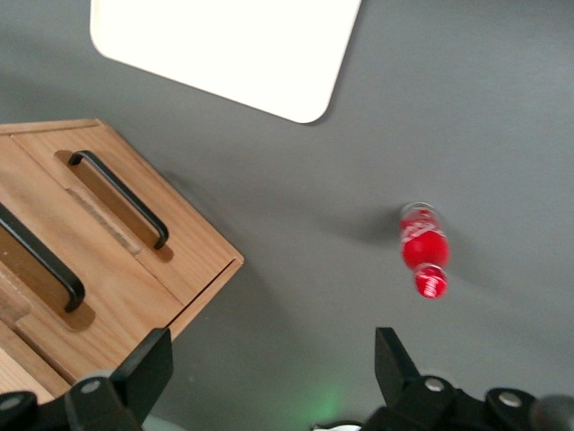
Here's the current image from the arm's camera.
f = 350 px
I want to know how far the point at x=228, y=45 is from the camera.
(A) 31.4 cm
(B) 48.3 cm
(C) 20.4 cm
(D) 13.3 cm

B

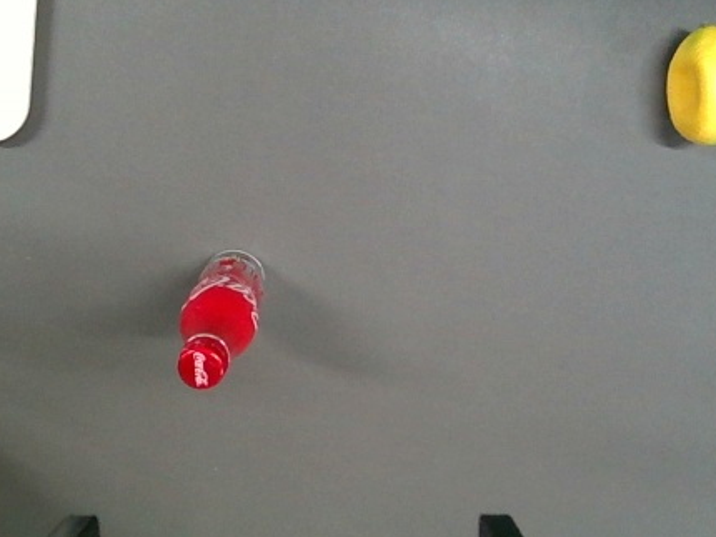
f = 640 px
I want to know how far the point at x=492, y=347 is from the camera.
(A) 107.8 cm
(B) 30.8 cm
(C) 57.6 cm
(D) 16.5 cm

C

